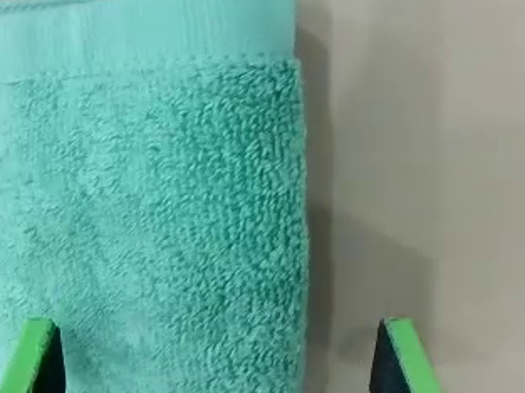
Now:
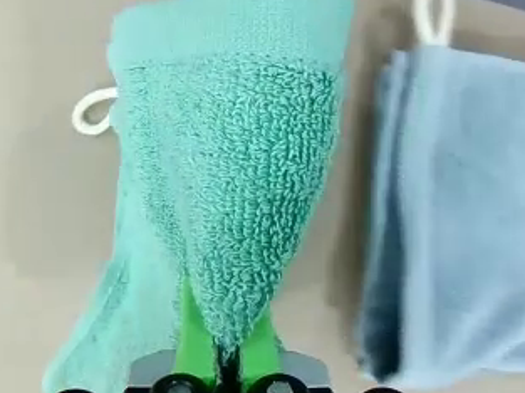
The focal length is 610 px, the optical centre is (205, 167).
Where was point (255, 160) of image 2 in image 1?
moved
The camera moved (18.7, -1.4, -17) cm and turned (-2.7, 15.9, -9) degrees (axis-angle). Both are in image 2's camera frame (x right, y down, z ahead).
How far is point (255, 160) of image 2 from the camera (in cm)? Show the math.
Match in image 1: it moved, so can't triangulate
Depth ≈ 13.1 cm
